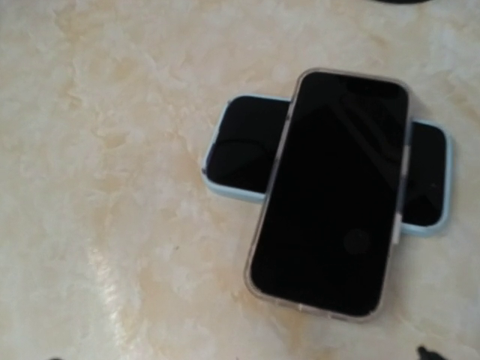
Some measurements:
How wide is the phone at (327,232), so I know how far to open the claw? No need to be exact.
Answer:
7cm
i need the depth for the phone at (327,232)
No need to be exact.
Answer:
20cm
